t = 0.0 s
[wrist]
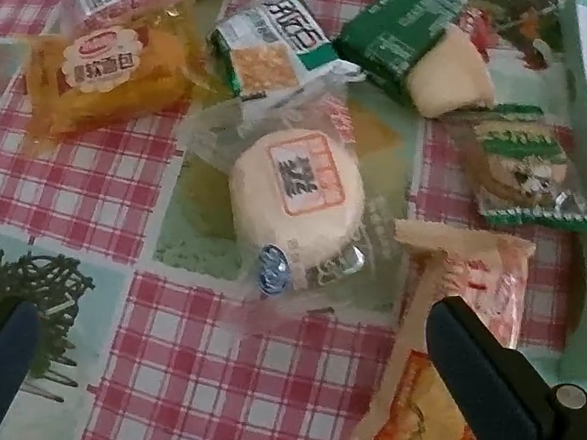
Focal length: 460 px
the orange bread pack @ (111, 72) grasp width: 4.8 centimetres
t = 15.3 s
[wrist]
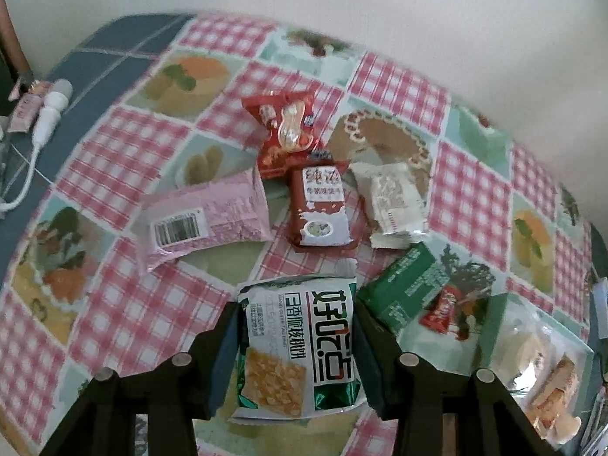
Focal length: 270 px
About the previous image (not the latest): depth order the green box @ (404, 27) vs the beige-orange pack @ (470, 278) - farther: the green box
